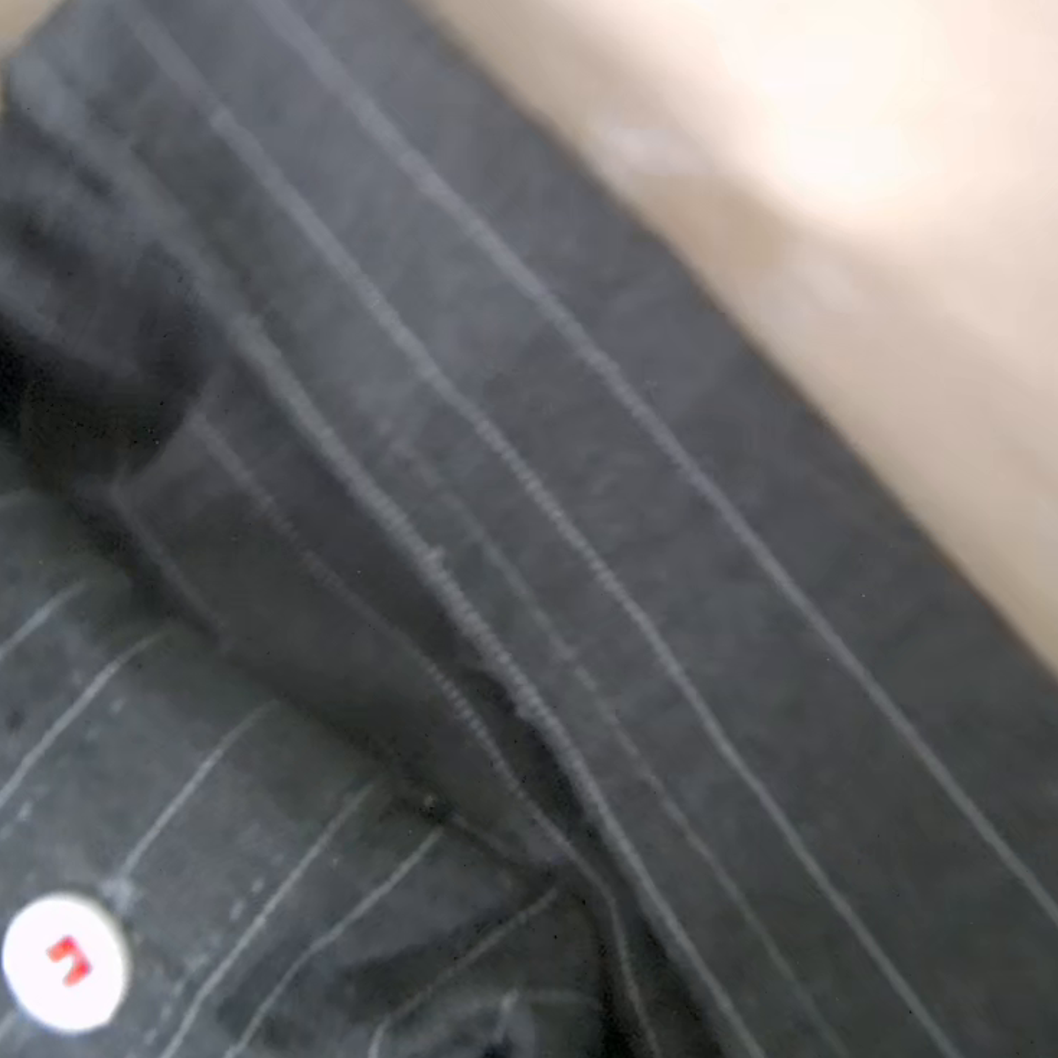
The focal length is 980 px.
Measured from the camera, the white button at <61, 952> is 93 millimeters away.
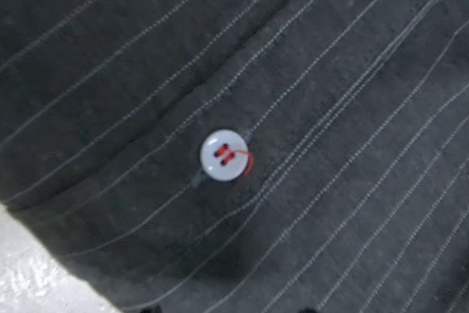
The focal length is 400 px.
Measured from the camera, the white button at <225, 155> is 103 millimeters away.
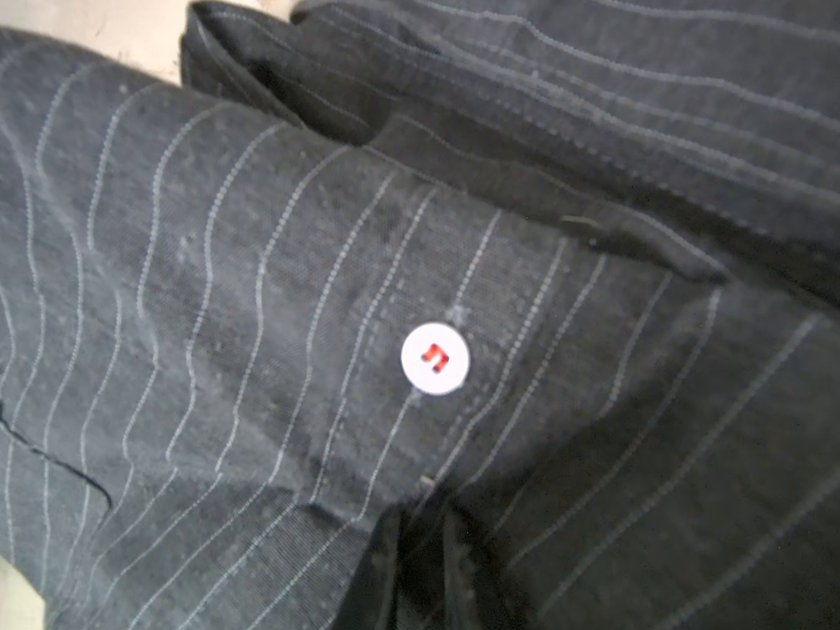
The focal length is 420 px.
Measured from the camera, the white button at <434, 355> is 94 millimeters away.
